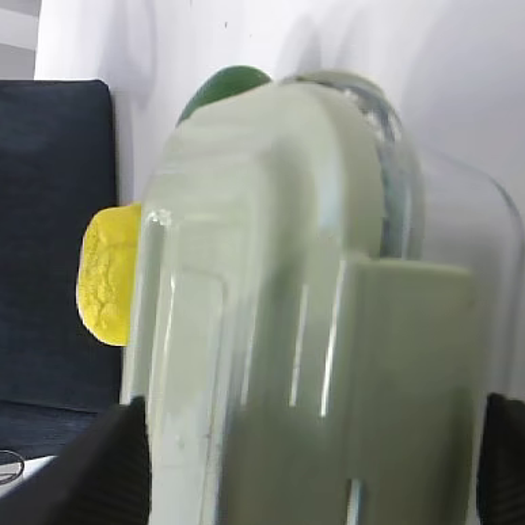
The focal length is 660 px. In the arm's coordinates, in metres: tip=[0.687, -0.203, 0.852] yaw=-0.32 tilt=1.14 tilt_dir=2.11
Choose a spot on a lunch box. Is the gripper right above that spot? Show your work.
Lunch box: pixel (315, 368)
Spot straight below the gripper: (311, 440)
Gap right in the picture: about 0.013 m
Gap up in the picture: about 0.011 m
Picture right, in the arm's axes = (cos(yaw), sin(yaw)) = (cos(-0.32), sin(-0.32)) = (0.949, -0.315)
Picture up, in the arm's axes = (-sin(yaw), cos(yaw)) = (0.315, 0.949)
Move = gap right * picture right + gap up * picture up = 0.013 * (0.949, -0.315) + 0.011 * (0.315, 0.949) = (0.016, 0.006) m
Target = tip + move = (0.687, -0.203) + (0.016, 0.006) = (0.703, -0.197) m
Distance to move = sqrt(0.016^2 + 0.006^2) = 0.017 m
Lined up (within 0.02 m)? 0.017 < 0.02, so yes
